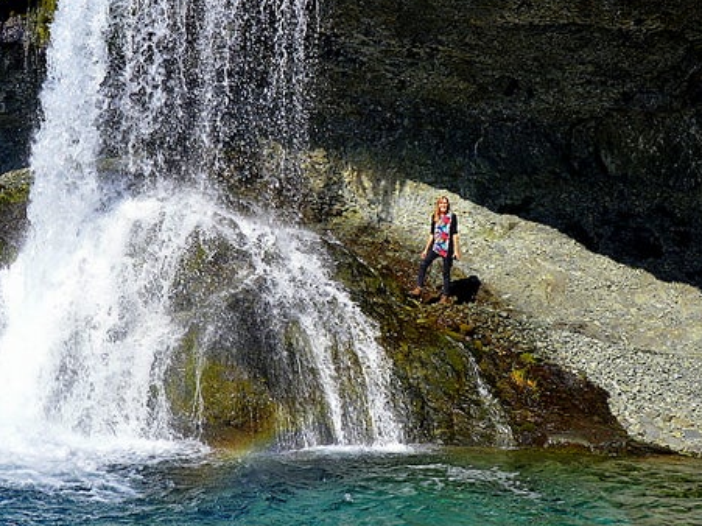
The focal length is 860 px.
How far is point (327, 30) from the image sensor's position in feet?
59.1

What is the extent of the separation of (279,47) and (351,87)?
2.05 meters

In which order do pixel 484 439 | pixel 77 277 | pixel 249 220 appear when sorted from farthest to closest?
pixel 249 220
pixel 77 277
pixel 484 439

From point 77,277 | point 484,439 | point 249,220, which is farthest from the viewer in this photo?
point 249,220

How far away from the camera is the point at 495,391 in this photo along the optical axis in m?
14.1

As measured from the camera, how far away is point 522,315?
16932 mm

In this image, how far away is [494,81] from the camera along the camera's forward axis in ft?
63.7

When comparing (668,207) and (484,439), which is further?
(668,207)

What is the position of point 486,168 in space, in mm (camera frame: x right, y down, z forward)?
(3284, -2281, 20716)

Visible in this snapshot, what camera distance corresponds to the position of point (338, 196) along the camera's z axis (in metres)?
20.6

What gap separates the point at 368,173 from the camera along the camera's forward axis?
20.7 meters

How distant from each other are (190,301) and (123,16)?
7.35 meters

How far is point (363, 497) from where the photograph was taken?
9.79 meters

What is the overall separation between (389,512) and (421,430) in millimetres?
3976

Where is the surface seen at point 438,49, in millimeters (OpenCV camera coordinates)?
(1891, -4624, 18464)

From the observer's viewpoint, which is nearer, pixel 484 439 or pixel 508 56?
pixel 484 439

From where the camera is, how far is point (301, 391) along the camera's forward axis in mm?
13183

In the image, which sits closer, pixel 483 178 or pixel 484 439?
pixel 484 439

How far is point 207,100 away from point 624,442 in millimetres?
11701

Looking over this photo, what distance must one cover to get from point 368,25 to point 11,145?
9154mm

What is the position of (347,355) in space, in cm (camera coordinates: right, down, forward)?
(-4, 148, 1395)

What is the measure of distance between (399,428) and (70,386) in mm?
5096

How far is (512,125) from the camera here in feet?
67.6
